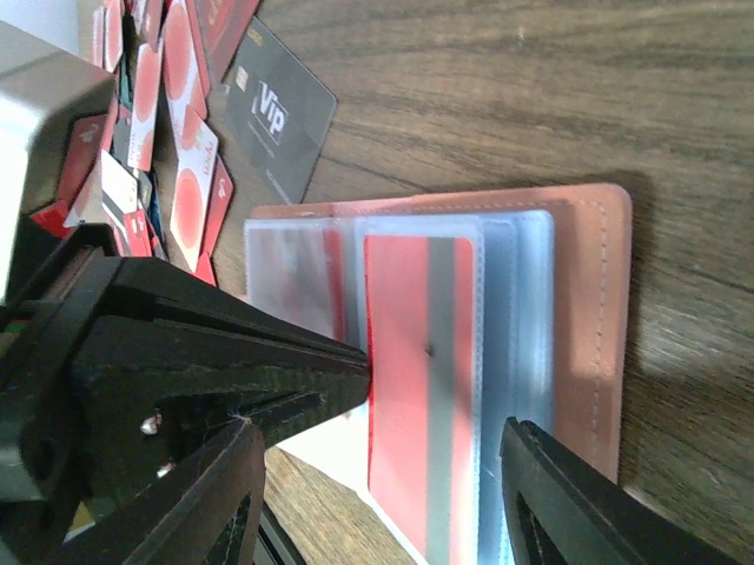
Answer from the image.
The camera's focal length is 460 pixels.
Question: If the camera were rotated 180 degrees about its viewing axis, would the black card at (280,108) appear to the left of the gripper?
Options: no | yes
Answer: no

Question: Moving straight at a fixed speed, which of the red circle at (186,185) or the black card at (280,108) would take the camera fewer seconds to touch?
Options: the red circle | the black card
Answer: the black card

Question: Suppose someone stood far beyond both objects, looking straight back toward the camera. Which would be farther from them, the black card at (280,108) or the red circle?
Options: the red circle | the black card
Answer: the black card

